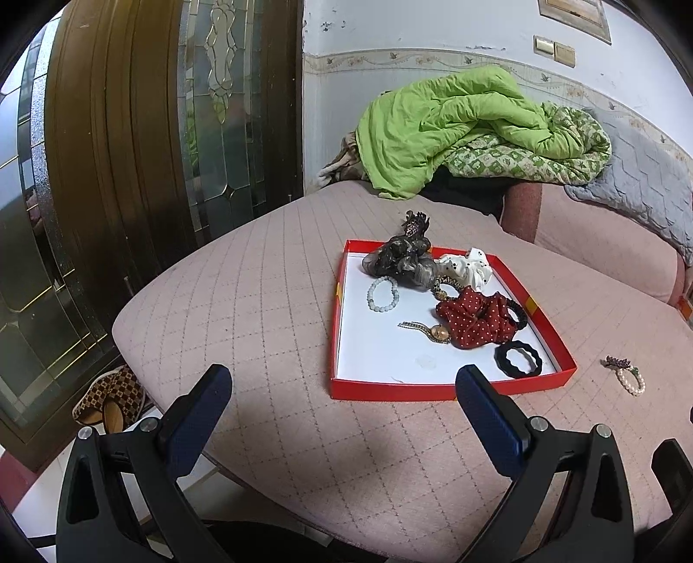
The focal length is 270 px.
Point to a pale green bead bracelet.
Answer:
(383, 294)

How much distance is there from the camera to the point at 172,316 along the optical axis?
0.995 ft

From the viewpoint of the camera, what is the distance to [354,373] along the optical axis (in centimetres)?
23.8

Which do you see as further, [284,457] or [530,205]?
[530,205]

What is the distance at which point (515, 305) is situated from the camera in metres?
0.318

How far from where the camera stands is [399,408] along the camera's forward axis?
21.1cm

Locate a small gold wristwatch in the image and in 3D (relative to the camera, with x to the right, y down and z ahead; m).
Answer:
(434, 332), at (0.096, 0.045, 0.273)

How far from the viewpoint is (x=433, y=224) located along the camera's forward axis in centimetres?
57.6

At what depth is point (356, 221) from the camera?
1.868ft

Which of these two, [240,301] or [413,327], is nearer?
[413,327]

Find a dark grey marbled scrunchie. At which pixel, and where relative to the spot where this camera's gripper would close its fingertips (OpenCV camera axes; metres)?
(397, 260), offset (0.068, -0.073, 0.206)

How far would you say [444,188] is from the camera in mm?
690

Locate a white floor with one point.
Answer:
(189, 470)

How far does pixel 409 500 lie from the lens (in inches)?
5.82

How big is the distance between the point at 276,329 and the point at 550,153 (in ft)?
2.619

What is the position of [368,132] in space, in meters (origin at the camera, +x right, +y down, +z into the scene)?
(0.074, -0.487, 0.718)

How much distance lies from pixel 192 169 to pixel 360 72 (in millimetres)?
765

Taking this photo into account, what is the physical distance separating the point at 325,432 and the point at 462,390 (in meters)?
0.136

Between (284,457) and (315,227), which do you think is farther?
(315,227)

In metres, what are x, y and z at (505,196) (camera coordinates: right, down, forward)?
(0.468, -0.273, 0.640)

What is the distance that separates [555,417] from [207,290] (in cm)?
46.3
